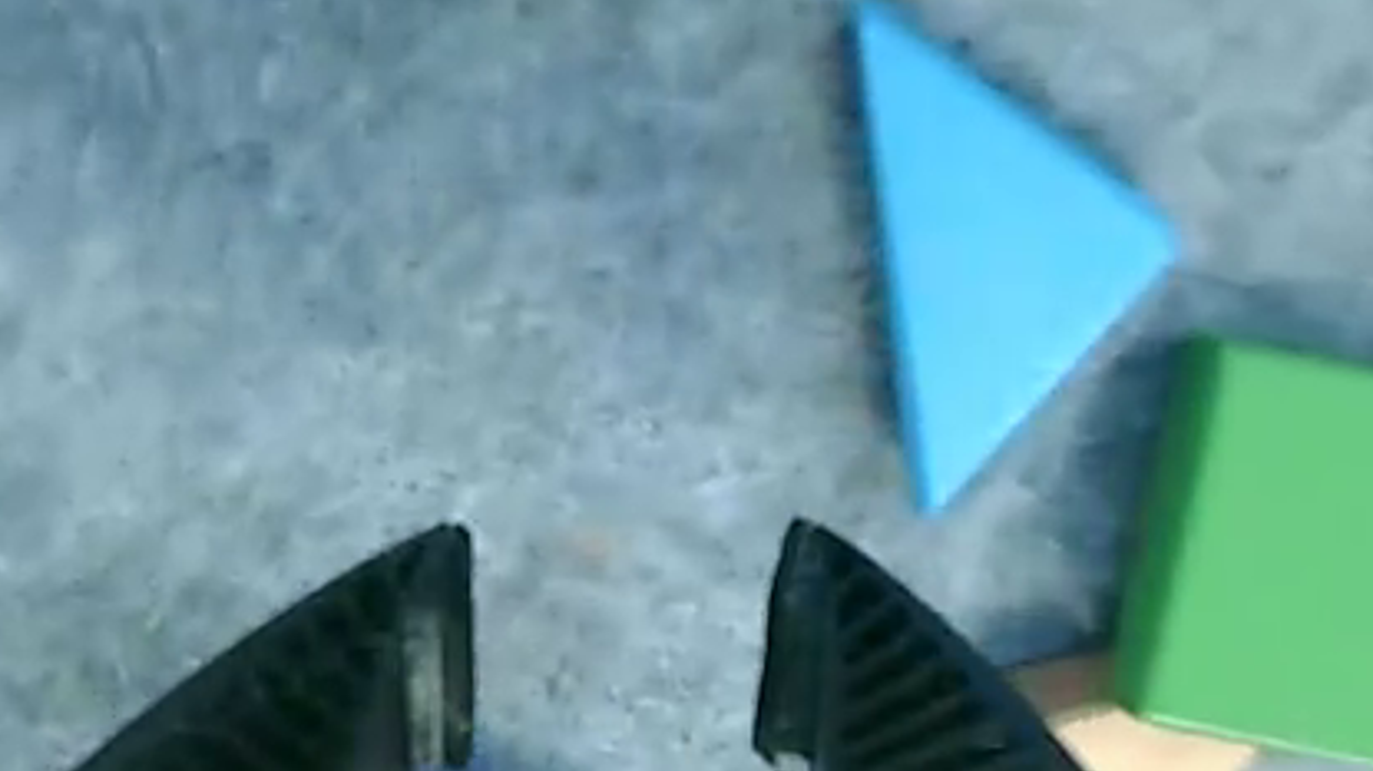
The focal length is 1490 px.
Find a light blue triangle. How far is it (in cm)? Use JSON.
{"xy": [984, 243], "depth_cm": 12.5}
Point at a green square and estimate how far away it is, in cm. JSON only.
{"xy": [1354, 550], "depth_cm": 13.1}
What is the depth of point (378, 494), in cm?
14.5
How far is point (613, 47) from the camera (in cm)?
12.7
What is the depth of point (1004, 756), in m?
0.096
